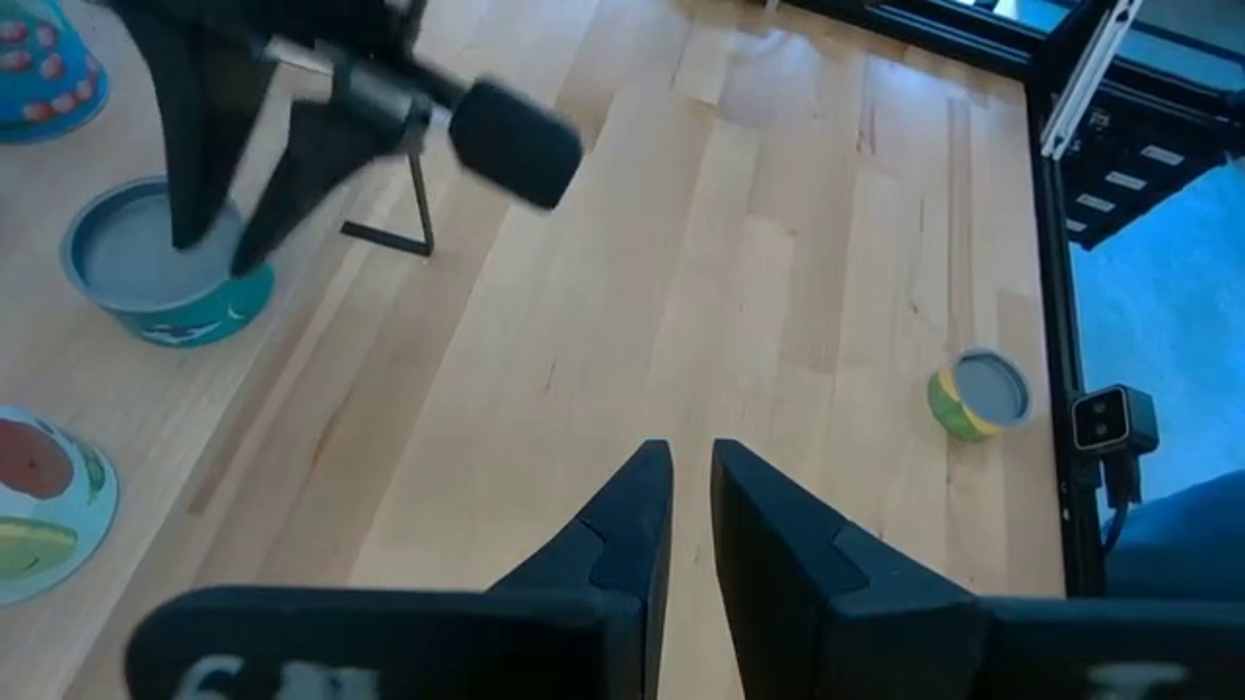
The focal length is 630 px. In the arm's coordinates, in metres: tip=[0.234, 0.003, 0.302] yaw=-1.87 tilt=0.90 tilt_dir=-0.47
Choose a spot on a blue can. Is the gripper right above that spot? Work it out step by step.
Blue can: pixel (53, 80)
Spot straight below the gripper: (536, 650)
Gap right in the image ≈ -0.248 m
Gap up in the image ≈ 0.209 m
Image right, in the arm's axes = (cos(yaw), sin(yaw)) = (cos(-1.87), sin(-1.87)) = (-0.295, -0.956)
Image up, in the arm's axes = (-sin(yaw), cos(yaw)) = (0.956, -0.295)
Move = gap right × image right + gap up × image up = -0.248 × (-0.295, -0.956) + 0.209 × (0.956, -0.295) = (0.273, 0.175) m
New position = tip + move = (0.234, 0.003) + (0.273, 0.175) = (0.507, 0.178) m
Length of the move = √(0.273² + 0.175²) = 0.324 m
Lined up (within 0.02 m)? 0.324 ≥ 0.02, so no
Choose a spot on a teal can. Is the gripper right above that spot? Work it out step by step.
Teal can: pixel (166, 288)
Spot straight below the gripper: (536, 650)
Gap right in the image ≈ -0.165 m
Gap up in the image ≈ 0.105 m
Image right, in the arm's axes = (cos(yaw), sin(yaw)) = (cos(-1.87), sin(-1.87)) = (-0.295, -0.956)
Image up, in the arm's axes = (-sin(yaw), cos(yaw)) = (0.956, -0.295)
Move = gap right × image right + gap up × image up = -0.165 × (-0.295, -0.956) + 0.105 × (0.956, -0.295) = (0.149, 0.127) m
New position = tip + move = (0.234, 0.003) + (0.149, 0.127) = (0.383, 0.130) m
Length of the move = √(0.149² + 0.127²) = 0.196 m
Lined up (within 0.02 m)? 0.196 ≥ 0.02, so no
